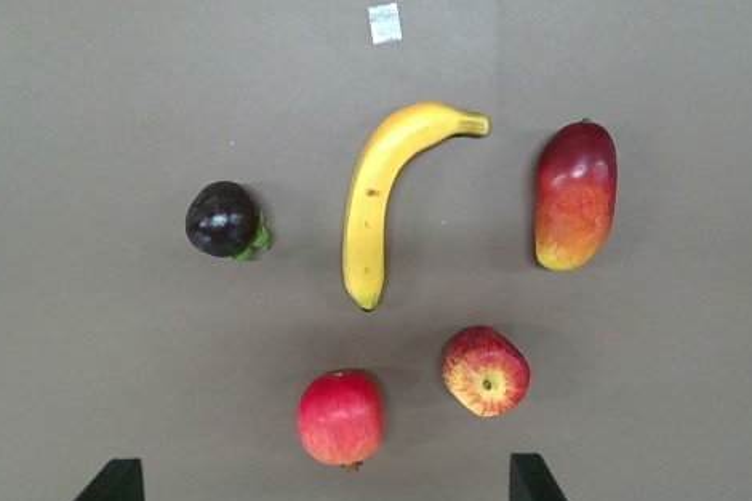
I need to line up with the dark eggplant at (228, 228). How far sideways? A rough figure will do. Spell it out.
one hundred three millimetres left

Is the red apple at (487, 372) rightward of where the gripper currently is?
yep

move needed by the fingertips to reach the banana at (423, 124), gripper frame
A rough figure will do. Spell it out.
fifty-two millimetres right, one hundred twenty-two millimetres up, three hundred forty-one millimetres forward

